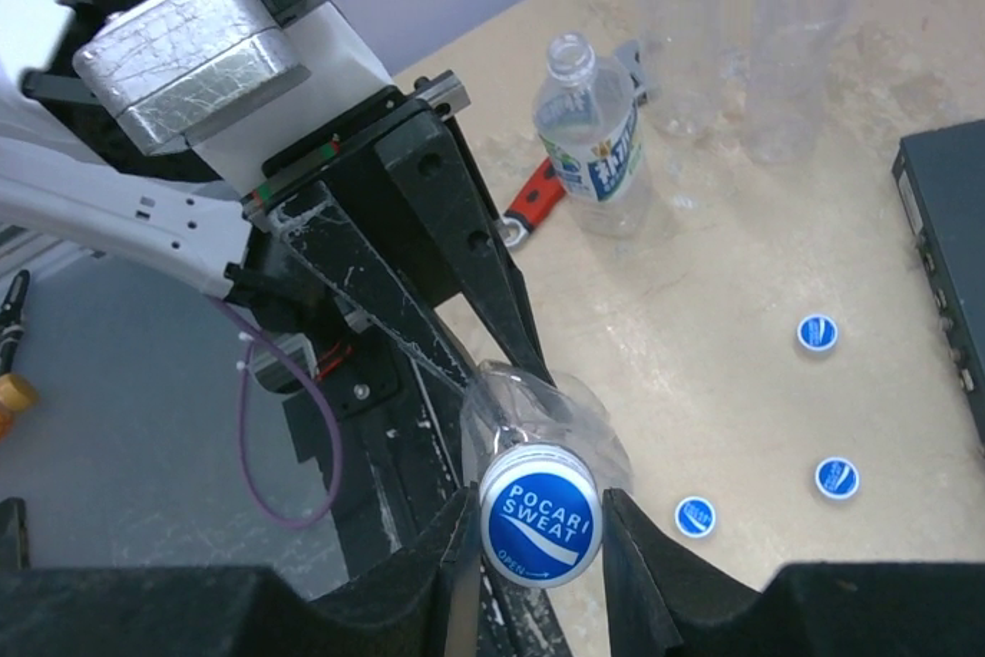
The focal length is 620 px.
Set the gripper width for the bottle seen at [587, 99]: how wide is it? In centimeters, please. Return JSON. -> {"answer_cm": 6.8}
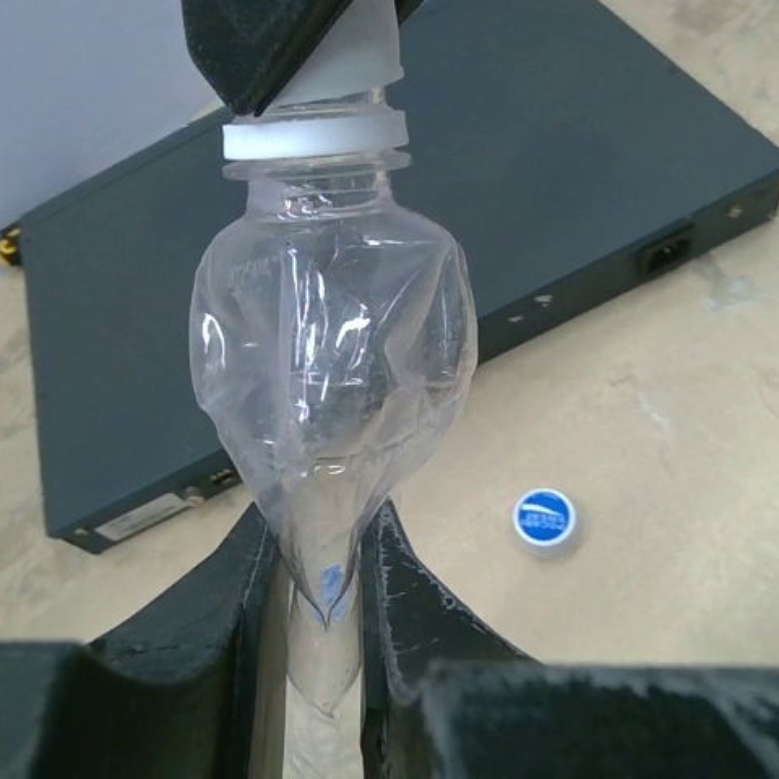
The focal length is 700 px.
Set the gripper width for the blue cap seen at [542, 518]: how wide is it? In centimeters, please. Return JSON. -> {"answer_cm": 2.9}
